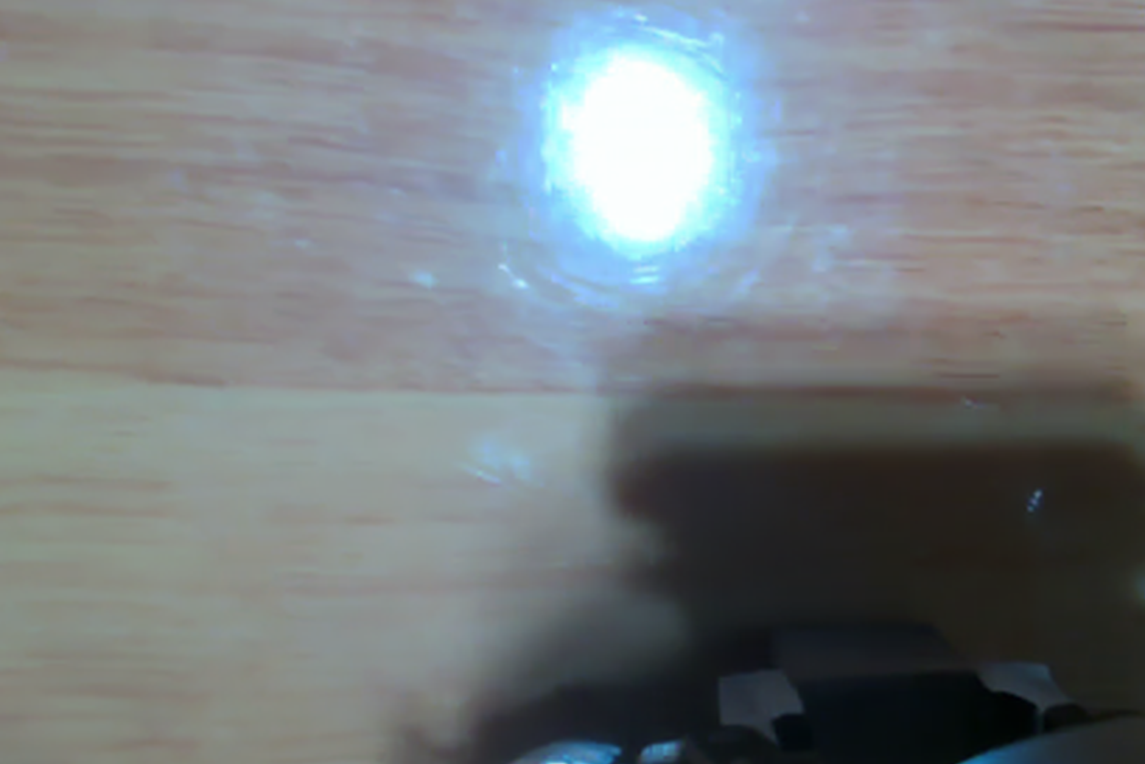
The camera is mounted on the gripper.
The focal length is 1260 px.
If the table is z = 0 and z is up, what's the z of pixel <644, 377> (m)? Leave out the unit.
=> 0.000
